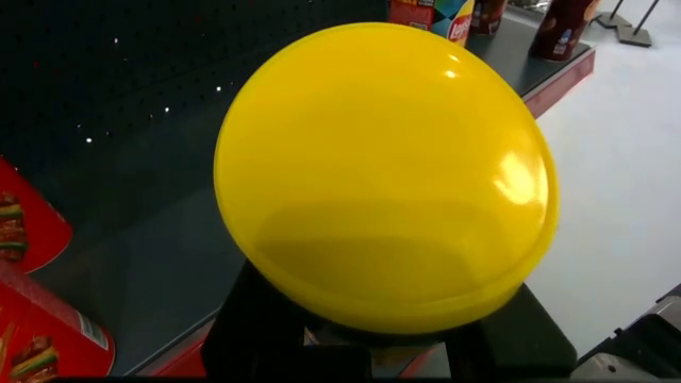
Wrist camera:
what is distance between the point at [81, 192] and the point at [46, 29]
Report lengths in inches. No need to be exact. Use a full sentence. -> The point at [81, 192] and the point at [46, 29] are 6 in apart.
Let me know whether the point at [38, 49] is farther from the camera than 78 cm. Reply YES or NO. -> NO
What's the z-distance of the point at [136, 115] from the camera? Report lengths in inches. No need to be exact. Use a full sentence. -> Measured from the camera, the point at [136, 115] is 17 in away.
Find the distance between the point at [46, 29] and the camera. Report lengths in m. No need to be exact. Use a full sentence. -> Looking through the camera, the point at [46, 29] is about 0.34 m away.
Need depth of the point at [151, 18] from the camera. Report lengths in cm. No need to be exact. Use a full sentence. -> The depth of the point at [151, 18] is 39 cm.
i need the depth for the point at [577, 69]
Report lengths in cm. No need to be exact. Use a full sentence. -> In camera coordinates, the point at [577, 69] has a depth of 57 cm.
